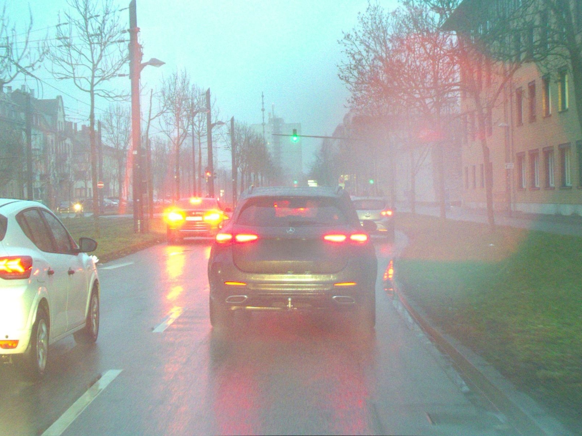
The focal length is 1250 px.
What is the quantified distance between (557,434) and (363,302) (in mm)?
5393

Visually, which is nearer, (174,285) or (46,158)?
(46,158)

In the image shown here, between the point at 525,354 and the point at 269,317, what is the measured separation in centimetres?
302

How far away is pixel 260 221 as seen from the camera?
12927 millimetres

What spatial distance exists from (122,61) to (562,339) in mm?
28248

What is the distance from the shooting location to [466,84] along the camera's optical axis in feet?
123

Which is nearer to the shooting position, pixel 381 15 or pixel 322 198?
pixel 322 198

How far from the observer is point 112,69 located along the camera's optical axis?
38599 millimetres

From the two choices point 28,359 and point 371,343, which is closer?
point 28,359

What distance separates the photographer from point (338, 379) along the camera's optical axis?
41.9 ft

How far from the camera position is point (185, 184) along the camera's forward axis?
508 inches

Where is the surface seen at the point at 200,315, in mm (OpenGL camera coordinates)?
(-926, -1004, -12849)

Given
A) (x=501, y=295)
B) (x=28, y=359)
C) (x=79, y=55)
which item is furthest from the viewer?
(x=79, y=55)

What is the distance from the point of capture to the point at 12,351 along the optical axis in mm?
9065

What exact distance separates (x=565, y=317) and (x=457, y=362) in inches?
64.9

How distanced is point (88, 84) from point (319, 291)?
1062 inches

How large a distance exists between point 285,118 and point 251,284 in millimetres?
1747

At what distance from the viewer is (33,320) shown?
9.25m

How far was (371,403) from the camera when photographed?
505 inches

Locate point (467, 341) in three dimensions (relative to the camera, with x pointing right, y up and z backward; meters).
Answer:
(1.76, -1.23, -12.45)

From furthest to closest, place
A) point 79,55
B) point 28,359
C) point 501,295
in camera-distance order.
point 79,55, point 501,295, point 28,359

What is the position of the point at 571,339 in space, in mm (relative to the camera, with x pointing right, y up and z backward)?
(2706, -1166, -11963)

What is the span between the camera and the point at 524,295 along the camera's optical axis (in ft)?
53.0
